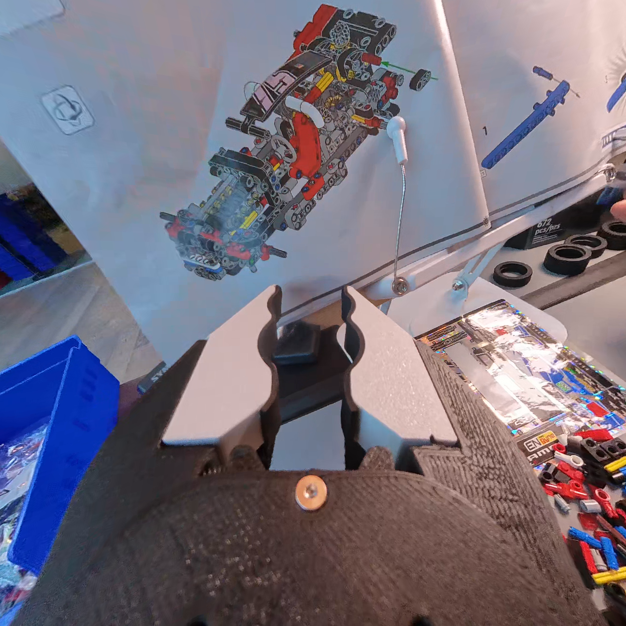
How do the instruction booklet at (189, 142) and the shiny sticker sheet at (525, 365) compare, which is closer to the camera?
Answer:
The instruction booklet is in front.
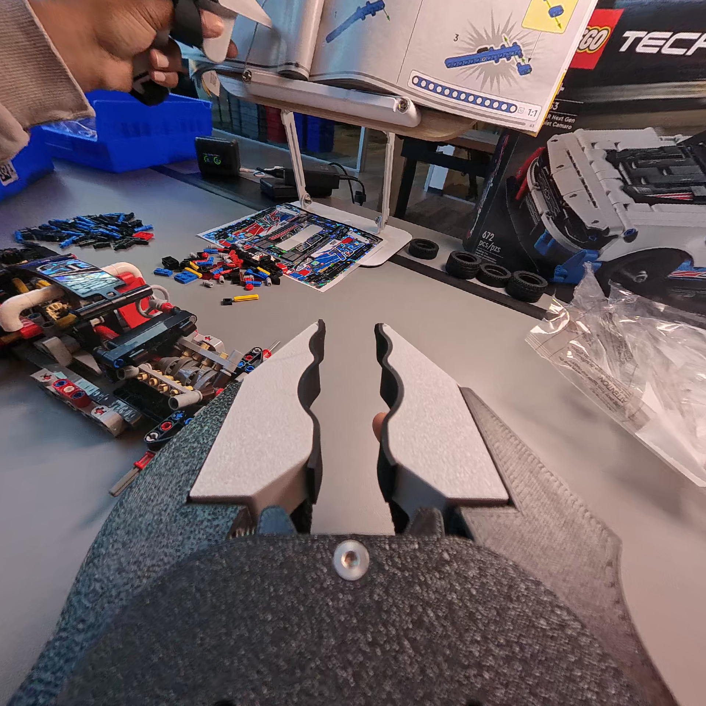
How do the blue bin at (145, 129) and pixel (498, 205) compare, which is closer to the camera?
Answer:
Pixel (498, 205) is in front.
